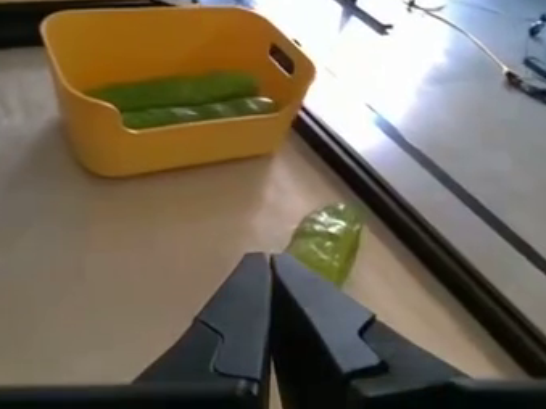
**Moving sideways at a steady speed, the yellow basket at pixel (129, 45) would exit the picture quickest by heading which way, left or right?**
left

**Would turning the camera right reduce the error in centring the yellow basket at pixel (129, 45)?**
no

